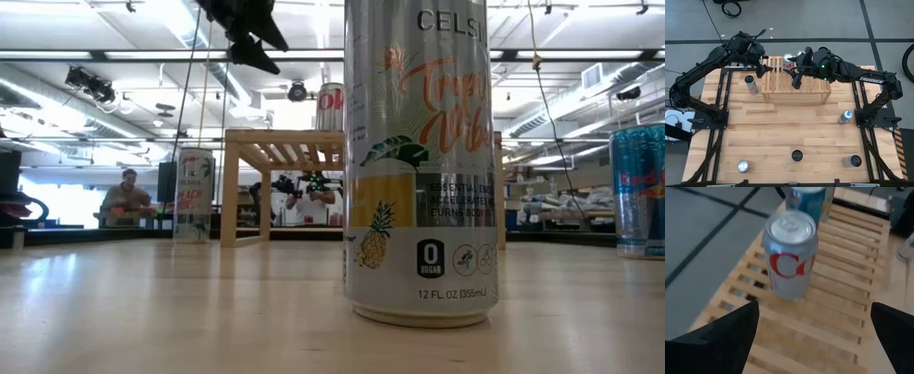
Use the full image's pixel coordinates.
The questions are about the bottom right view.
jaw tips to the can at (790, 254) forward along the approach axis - 3in
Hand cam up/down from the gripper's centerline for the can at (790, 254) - Up
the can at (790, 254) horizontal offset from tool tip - Left by 1in
